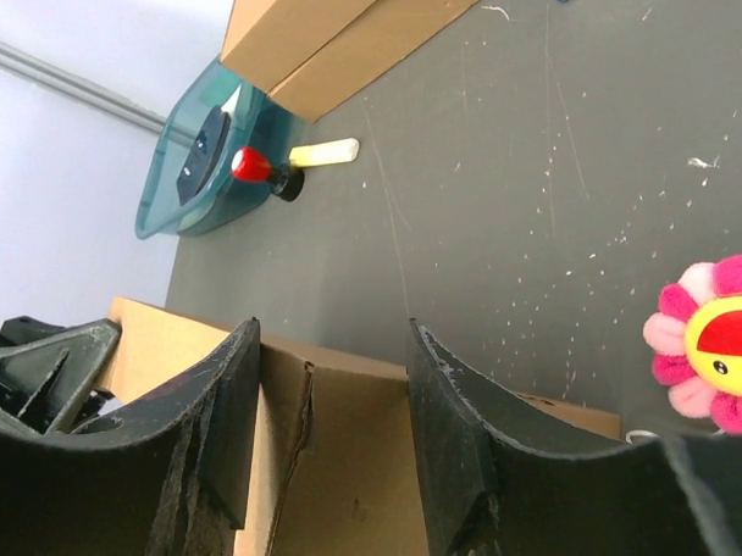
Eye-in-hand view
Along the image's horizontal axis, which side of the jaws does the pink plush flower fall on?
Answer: Right.
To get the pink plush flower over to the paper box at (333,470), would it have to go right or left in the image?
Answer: Left.
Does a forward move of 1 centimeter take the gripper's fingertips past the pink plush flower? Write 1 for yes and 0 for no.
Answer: 0
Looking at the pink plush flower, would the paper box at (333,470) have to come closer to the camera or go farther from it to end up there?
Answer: Farther.
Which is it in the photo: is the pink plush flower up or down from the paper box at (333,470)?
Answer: Up.
